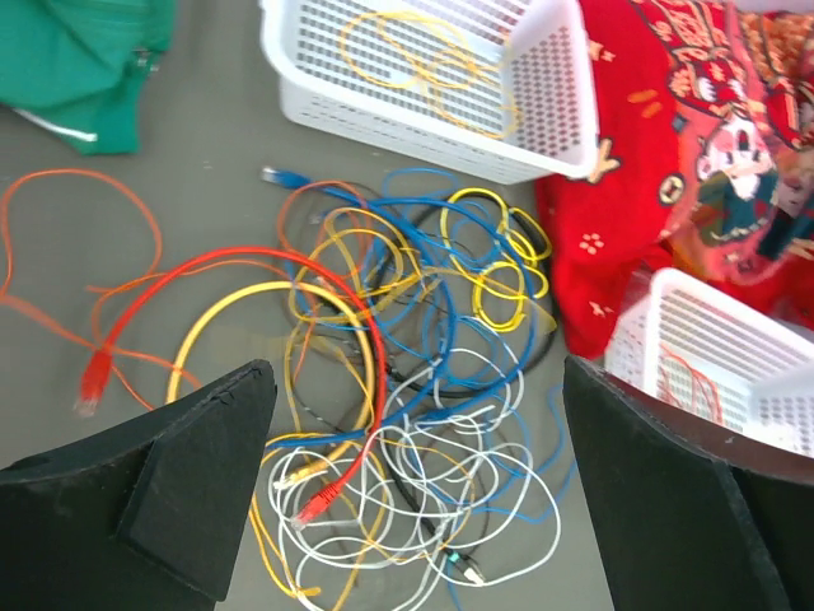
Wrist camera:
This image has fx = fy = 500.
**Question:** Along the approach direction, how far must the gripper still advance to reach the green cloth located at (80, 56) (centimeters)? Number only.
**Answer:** 26.5

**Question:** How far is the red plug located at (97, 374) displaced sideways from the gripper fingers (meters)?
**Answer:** left by 0.231

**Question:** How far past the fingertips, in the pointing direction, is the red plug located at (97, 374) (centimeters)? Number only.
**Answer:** 10.8

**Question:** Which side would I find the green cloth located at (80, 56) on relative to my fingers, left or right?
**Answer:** left

